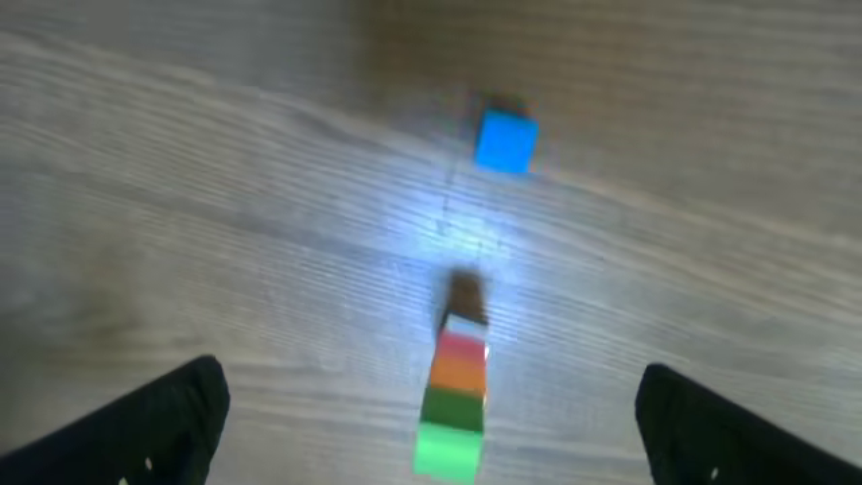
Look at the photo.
Straight-line distance, gripper fingertips to the blue cube at (508, 142)? Say it as you would aloud.

fourteen centimetres

